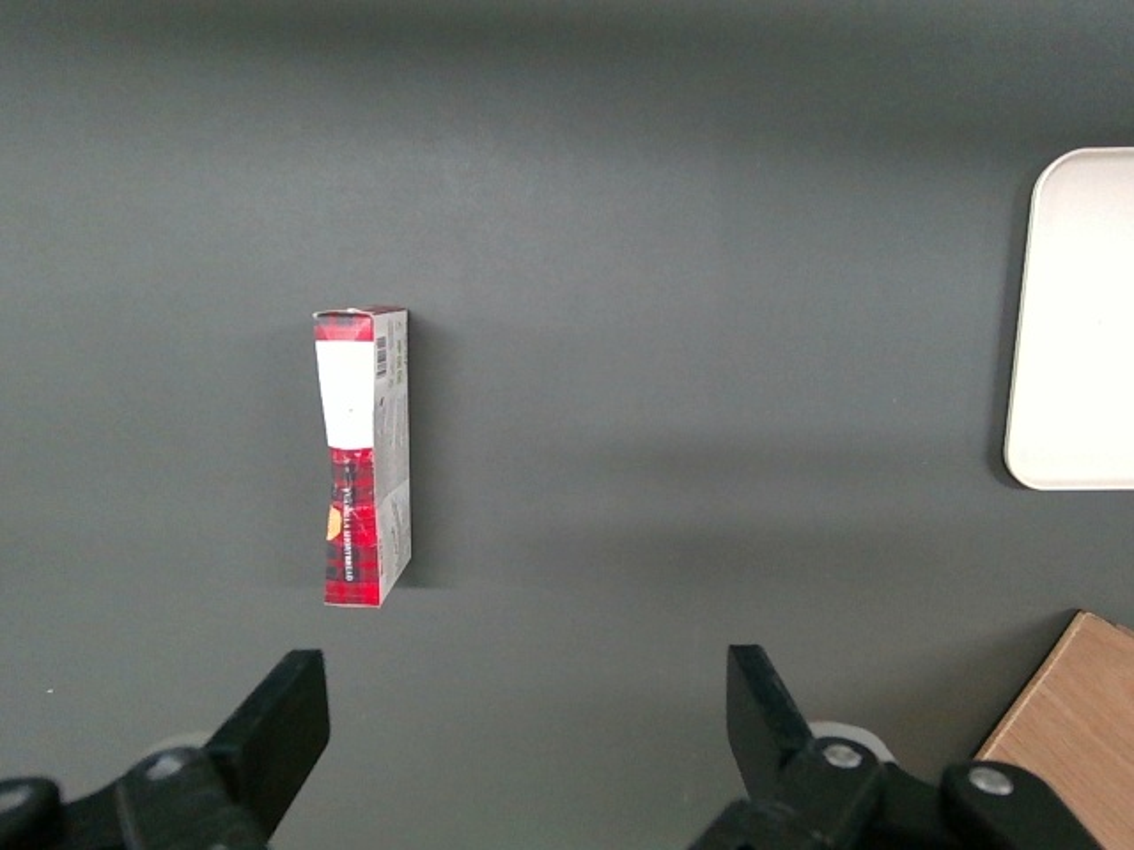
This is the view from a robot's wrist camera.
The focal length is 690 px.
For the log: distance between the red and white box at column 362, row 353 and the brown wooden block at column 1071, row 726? 60.7 cm
